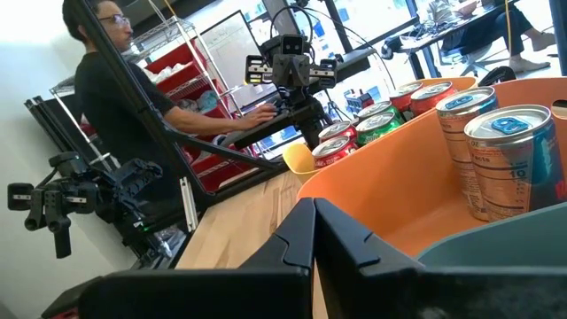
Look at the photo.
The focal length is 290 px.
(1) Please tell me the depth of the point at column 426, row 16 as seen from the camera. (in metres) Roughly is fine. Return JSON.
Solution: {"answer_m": 2.75}
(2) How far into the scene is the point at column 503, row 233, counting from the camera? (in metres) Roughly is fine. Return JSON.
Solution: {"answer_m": 0.15}
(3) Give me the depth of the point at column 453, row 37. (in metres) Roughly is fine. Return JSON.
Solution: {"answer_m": 2.56}
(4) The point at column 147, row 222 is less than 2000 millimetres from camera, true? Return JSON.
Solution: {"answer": true}
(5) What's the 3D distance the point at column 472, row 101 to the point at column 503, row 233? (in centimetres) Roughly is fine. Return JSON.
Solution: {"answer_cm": 17}
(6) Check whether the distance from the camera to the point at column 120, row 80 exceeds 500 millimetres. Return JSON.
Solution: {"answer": true}
